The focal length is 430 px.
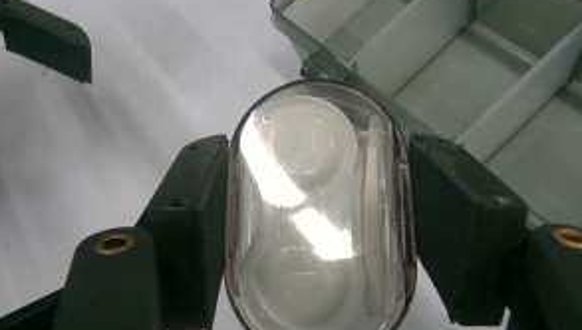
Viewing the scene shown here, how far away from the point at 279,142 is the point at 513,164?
115mm

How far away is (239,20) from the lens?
0.239 meters

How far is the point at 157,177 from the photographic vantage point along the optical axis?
0.709ft

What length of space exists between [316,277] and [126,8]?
0.254 metres

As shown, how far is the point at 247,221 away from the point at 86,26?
252 mm

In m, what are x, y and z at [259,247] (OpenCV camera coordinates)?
(-0.006, 0.016, 0.084)

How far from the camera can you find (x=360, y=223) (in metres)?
0.082

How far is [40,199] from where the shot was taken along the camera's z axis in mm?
238

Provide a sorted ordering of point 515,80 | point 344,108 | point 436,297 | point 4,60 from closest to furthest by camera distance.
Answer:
point 344,108, point 436,297, point 515,80, point 4,60

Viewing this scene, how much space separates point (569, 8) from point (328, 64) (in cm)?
8.1

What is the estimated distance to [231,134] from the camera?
21.2 centimetres

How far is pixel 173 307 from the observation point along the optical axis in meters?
0.077

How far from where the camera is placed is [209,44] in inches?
9.43

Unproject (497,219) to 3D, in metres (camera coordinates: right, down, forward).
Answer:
(0.034, 0.009, 0.070)

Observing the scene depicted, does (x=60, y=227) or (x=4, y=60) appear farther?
(x=4, y=60)

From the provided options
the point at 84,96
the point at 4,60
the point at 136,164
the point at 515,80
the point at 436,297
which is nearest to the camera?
the point at 436,297

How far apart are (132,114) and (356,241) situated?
0.630 feet

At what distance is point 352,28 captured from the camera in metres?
0.211

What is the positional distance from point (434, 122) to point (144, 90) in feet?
0.515

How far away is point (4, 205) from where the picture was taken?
24.5cm

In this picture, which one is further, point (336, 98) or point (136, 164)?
point (136, 164)

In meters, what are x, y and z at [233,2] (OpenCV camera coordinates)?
(-0.032, -0.091, 0.246)

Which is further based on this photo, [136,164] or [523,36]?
[136,164]
